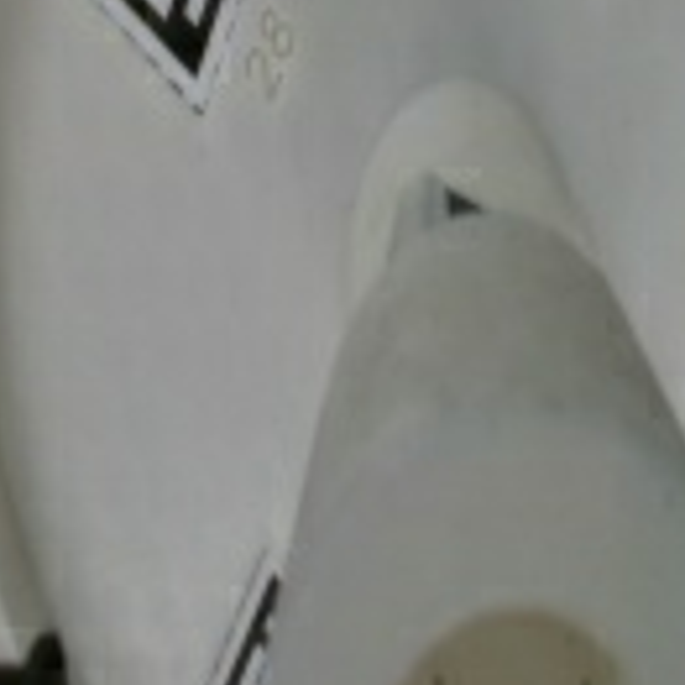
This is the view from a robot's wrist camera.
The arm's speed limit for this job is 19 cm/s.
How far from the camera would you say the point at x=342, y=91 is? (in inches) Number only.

5.9

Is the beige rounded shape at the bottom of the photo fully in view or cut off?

Cut off by the bottom edge

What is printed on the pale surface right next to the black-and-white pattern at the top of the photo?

The number 28

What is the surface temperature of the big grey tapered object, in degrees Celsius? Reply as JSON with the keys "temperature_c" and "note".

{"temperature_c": null, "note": "The temperature can't be told from the photo."}

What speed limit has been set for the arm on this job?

The arm's speed limit is 19 cm/s.

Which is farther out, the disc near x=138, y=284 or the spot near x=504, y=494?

disc

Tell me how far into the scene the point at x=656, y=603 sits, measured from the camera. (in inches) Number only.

2.3

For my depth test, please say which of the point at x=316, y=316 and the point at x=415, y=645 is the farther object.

point at x=316, y=316

